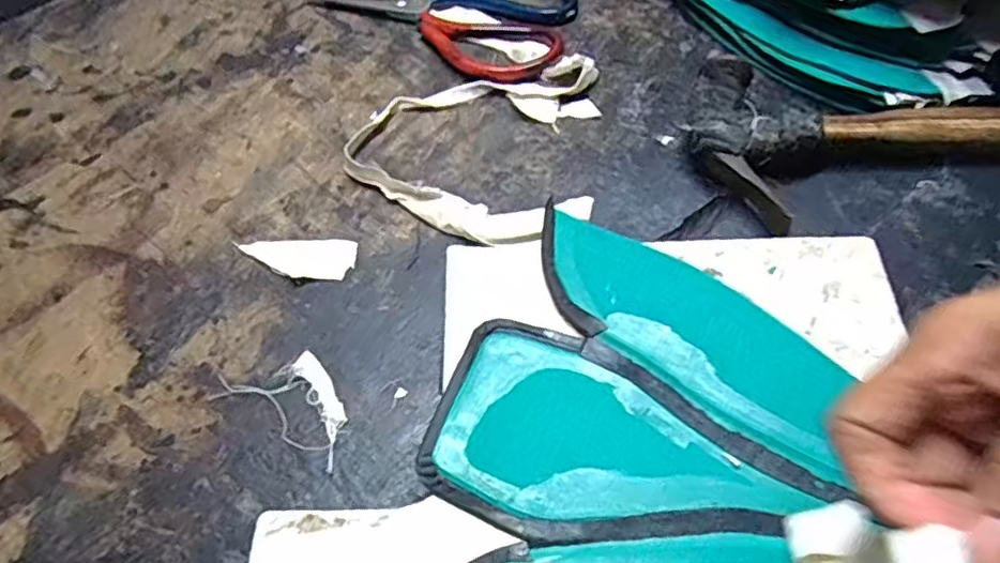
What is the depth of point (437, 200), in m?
0.405
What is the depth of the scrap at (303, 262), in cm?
38.6
